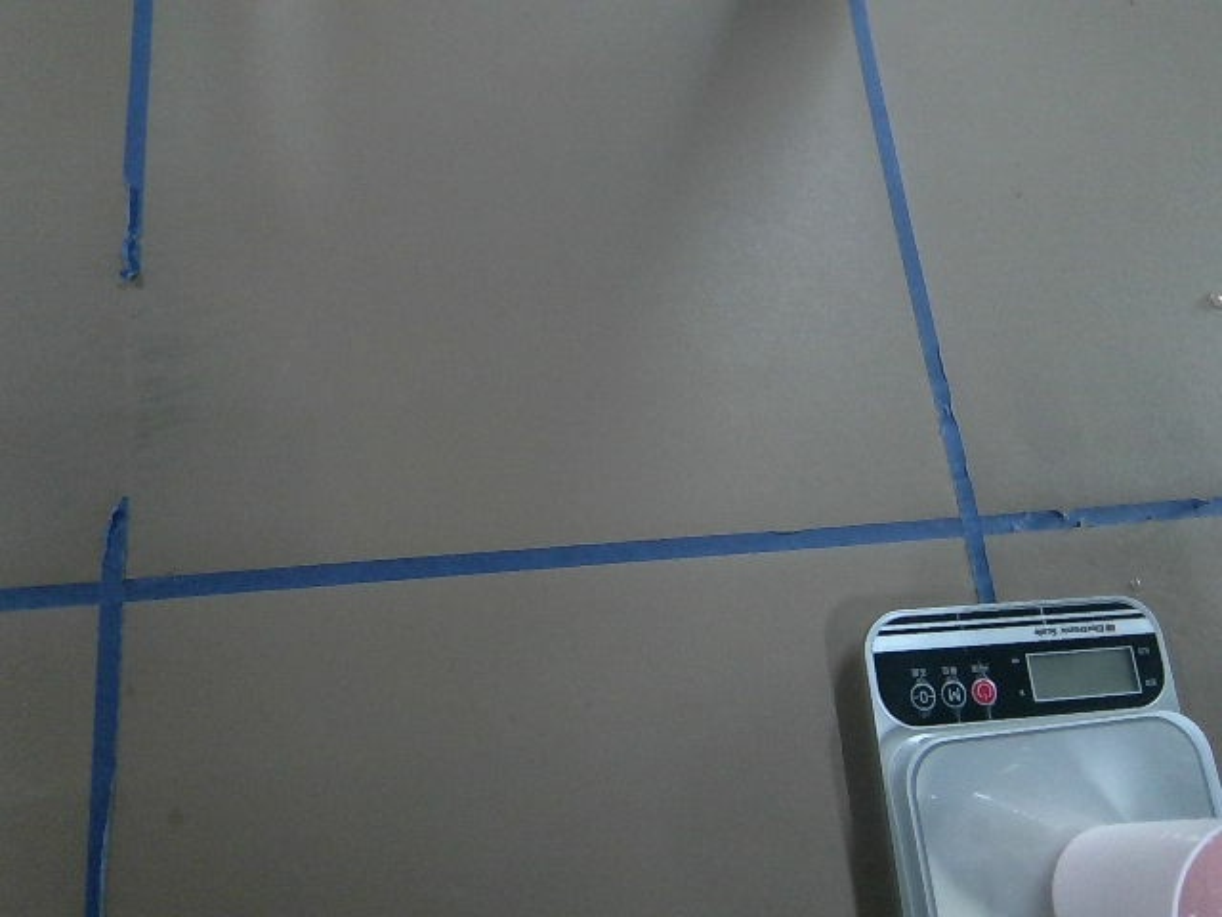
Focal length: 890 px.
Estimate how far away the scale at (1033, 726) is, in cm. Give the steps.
Real size ≈ 14.7 cm
Edge pixels: (882, 777), (1199, 730)
Size in pixels = √((1199 − 882)² + (777 − 730)²) = 320 px
Distance from the camera = focal length × real size ÷ size in pixels = 890 × 14.7 ÷ 320 = 40.9 cm
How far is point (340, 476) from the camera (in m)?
0.411
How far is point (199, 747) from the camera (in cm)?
37.2
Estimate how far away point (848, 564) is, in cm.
43.0
